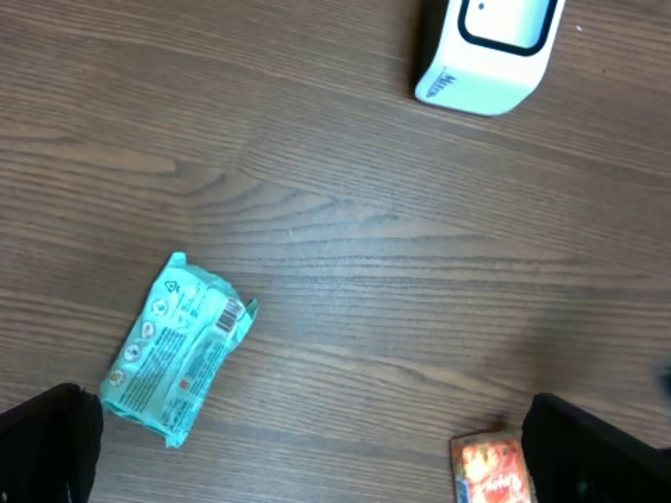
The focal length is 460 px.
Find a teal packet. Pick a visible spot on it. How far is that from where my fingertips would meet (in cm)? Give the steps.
Where the fingertips would meet: pixel (303, 413), depth ≈ 9.5 cm
Teal packet: pixel (174, 351), depth ≈ 32.7 cm
Ahead = object depth - fingertip depth = 32.7 - 9.5 = 23.2 cm
Right of the fingertips ≈ -9.5 cm
Down from the fingertips ≈ 3.7 cm
Straight-line distance = √(ahead² + right² + down²) = √(23.2² + (-9.5)² + 3.7²) = 25.3 cm
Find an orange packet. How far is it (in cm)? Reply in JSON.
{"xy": [495, 468], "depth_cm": 36.6}
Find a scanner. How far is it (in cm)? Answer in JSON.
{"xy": [488, 49], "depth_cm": 33.3}
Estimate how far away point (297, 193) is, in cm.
37.1
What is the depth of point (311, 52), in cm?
37.9
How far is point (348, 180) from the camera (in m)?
0.379
